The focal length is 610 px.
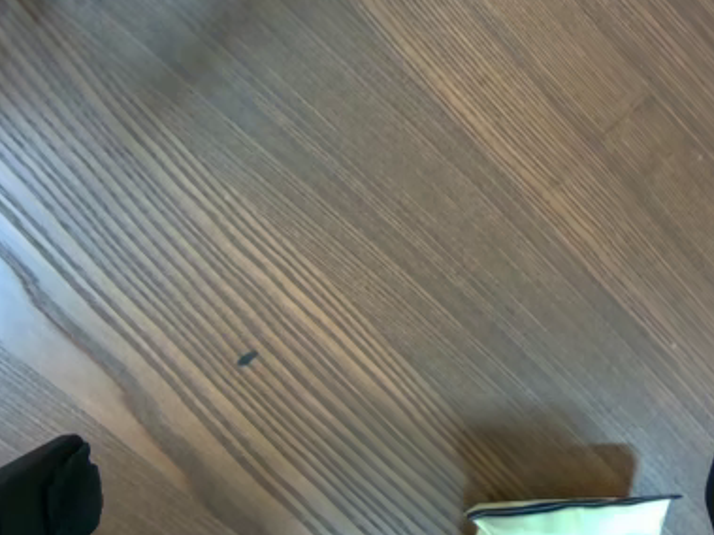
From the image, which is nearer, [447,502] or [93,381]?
[93,381]

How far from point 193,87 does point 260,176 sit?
0.196 feet

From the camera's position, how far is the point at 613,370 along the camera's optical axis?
38.3 centimetres

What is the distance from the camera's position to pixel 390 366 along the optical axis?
37.2 centimetres

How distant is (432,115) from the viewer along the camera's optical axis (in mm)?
351

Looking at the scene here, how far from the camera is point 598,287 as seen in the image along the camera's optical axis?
0.37 meters

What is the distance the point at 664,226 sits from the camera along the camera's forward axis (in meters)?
0.37

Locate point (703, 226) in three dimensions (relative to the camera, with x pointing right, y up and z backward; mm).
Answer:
(222, 26, -373)

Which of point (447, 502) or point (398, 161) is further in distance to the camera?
point (447, 502)

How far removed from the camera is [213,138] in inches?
13.55

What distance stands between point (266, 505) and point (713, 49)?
39.2cm

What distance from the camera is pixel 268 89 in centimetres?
34.2

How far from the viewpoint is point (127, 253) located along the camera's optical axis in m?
0.35

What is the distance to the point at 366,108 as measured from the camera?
0.35 metres

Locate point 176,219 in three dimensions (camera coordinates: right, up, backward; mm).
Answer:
(-100, 27, -350)

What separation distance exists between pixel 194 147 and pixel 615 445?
1.051ft

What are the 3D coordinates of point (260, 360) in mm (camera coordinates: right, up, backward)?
(-55, -54, -365)

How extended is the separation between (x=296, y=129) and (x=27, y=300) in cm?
17.6

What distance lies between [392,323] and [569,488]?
0.16 metres

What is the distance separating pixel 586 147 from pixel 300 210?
0.578 feet

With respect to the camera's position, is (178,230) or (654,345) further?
(654,345)
